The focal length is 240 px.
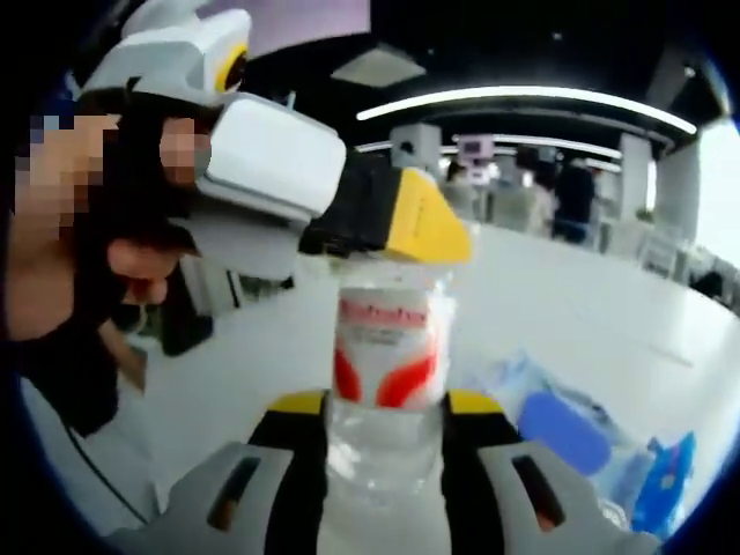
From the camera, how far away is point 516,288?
0.423 m

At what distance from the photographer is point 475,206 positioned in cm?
263.3

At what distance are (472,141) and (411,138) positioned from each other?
5.189ft

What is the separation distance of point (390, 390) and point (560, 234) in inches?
104.42

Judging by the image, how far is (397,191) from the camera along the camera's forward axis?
0.073m

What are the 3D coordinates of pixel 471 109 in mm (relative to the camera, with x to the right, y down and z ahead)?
(1800, -3455, 3747)

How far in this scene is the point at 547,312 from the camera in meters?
0.338

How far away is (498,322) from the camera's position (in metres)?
0.328

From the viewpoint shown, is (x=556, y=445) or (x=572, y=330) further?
(x=572, y=330)

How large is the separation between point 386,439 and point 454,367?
194mm

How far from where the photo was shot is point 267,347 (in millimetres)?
290

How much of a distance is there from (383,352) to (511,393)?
19.5 cm

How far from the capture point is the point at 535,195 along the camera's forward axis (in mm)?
1940

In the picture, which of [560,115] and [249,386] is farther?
[560,115]

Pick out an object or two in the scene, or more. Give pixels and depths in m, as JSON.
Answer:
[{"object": "blue lid", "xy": [567, 430], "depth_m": 0.138}]

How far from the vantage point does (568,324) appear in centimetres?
30.1

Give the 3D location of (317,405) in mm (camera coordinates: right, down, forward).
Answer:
(-24, 47, 84)

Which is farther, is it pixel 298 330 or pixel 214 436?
pixel 298 330
